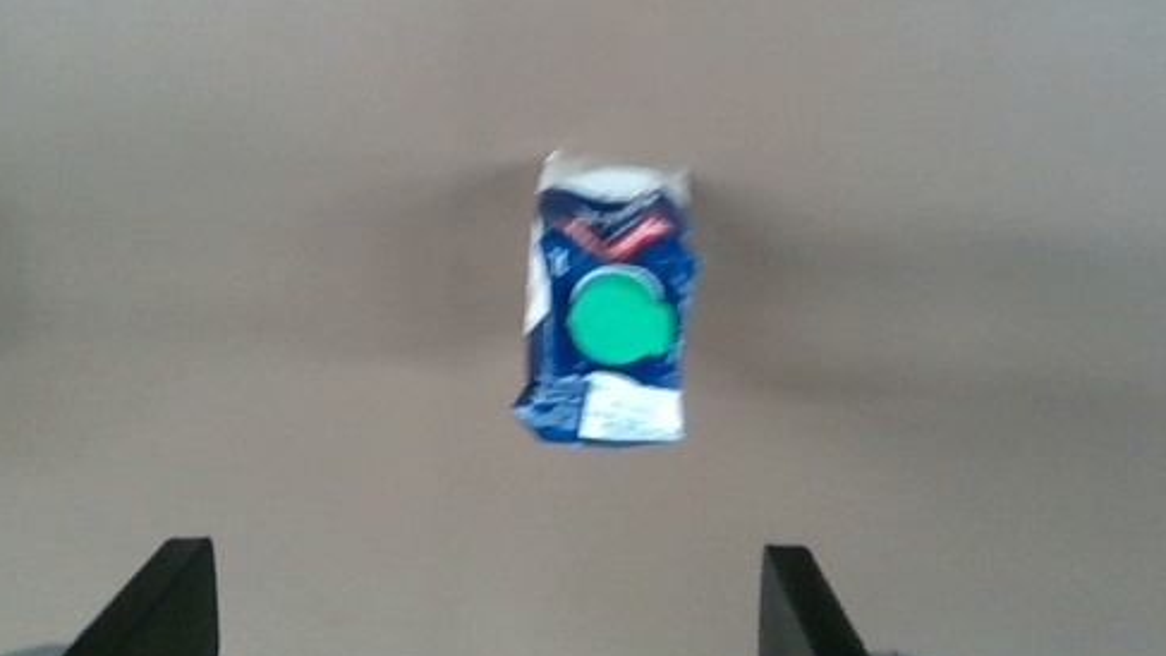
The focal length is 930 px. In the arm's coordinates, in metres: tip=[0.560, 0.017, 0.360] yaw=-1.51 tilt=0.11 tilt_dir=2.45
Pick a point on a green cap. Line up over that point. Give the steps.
Green cap: at (618, 322)
Where the gripper would land: (561, 304)
Offset right in the image: about 0.021 m
Offset up in the image: about -0.004 m
Image right, in the arm's axes = (cos(yaw), sin(yaw)) = (cos(-1.51), sin(-1.51)) = (0.061, -0.998)
Image up, in the arm's axes = (-sin(yaw), cos(yaw)) = (0.998, 0.061)
Move = offset right * image right + offset up * image up = 0.021 * (0.061, -0.998) + (-0.004) * (0.998, 0.061) = (-0.003, -0.021) m
Target = tip + move = (0.560, 0.017) + (-0.003, -0.021) = (0.557, -0.004) m
Distance to move = sqrt((-0.003)^2 + (-0.021)^2) = 0.021 m
Lined up before moving (within 0.02 m)? 0.021 >= 0.02, so no
